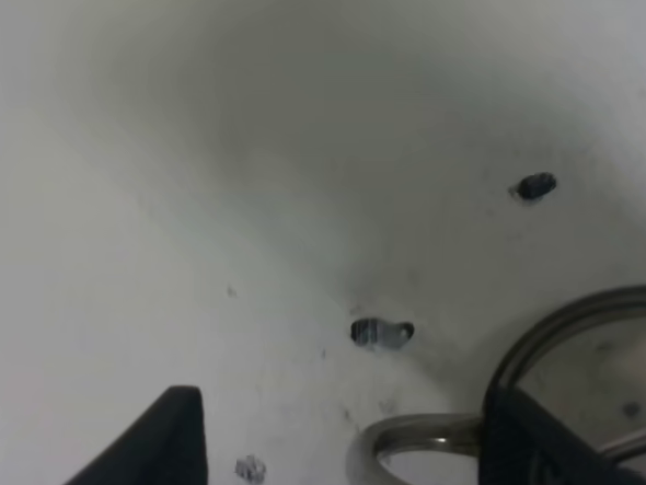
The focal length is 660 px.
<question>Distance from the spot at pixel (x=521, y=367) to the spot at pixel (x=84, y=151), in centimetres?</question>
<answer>Estimated: 16.5 cm.</answer>
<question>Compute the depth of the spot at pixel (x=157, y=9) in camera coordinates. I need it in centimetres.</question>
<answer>The depth is 22.6 cm.</answer>
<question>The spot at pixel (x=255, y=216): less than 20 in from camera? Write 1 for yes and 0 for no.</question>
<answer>1</answer>
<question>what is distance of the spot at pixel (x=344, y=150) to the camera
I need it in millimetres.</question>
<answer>Around 211 mm.</answer>
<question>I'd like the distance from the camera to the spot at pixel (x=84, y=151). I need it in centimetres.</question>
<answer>The depth is 24.0 cm.</answer>
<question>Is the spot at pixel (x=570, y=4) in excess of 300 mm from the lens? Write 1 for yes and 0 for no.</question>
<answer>0</answer>
